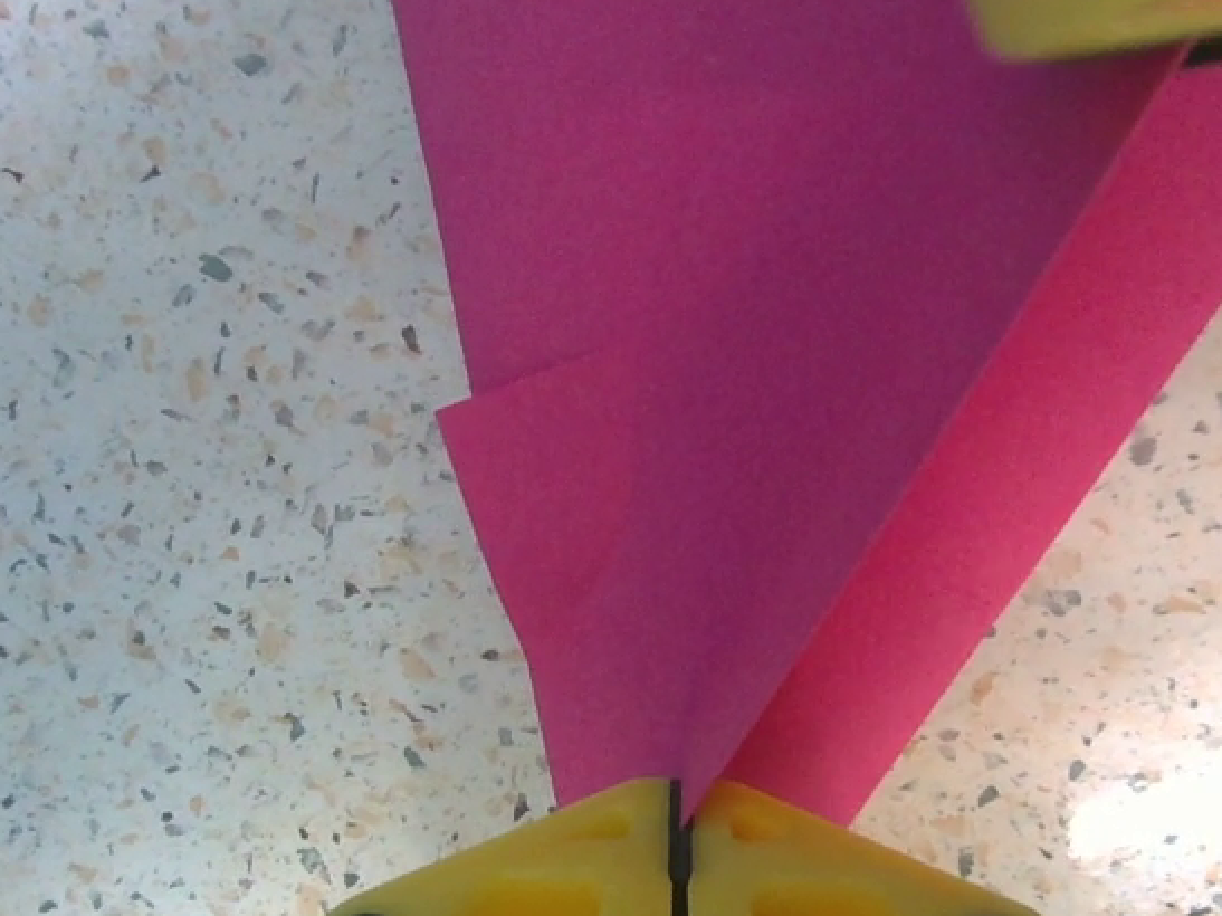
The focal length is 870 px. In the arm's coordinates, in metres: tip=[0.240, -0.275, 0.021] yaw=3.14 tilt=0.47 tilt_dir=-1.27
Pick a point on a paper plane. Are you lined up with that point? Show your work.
Paper plane: at (805, 376)
Going straight down, the gripper lands at: (697, 789)
Error right in the image ≈ 0.013 m
Error up in the image ≈ 0.049 m
Image right, in the arm's axes = (cos(yaw), sin(yaw)) = (cos(3.14), sin(3.14)) = (-1.000, 0.002)
Image up, in the arm's axes = (-sin(yaw), cos(yaw)) = (-0.002, -1.000)
Move = error right · image right + error up · image up = 0.013 · (-1.000, 0.002) + 0.049 · (-0.002, -1.000) = (-0.013, -0.049) m
New position = tip + move = (0.240, -0.275) + (-0.013, -0.049) = (0.227, -0.324) m
Length of the move = √((-0.013)² + (-0.049)²) = 0.051 m
Lined up (within 0.02 m)? 0.051 ≥ 0.02, so no
